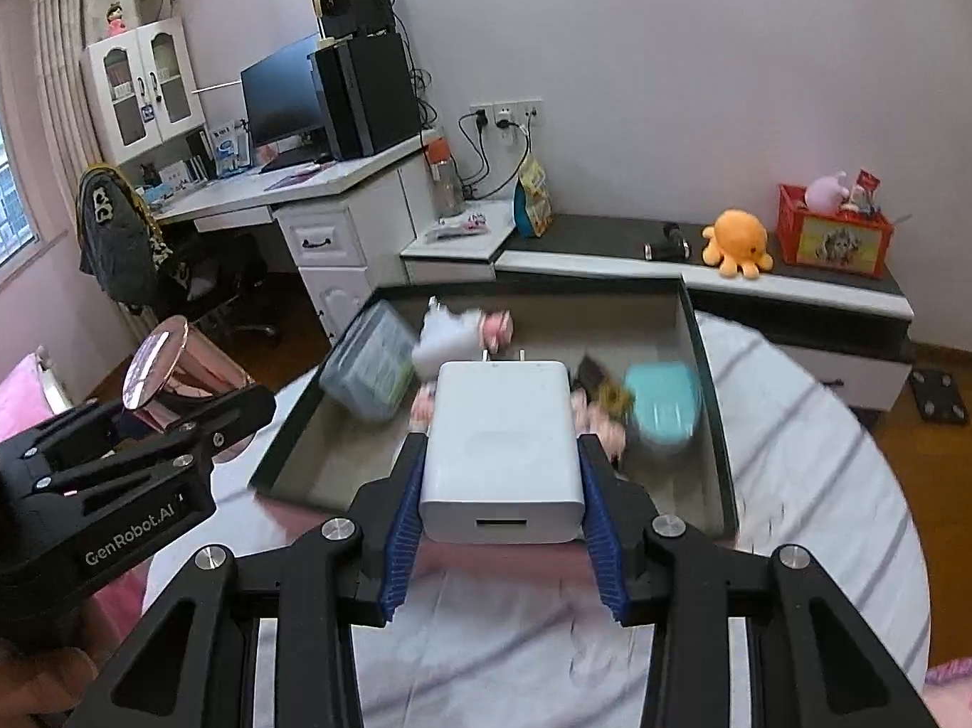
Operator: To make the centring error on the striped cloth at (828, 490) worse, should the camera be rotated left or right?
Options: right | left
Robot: left
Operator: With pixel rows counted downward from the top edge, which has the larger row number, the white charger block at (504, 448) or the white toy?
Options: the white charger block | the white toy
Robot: the white charger block
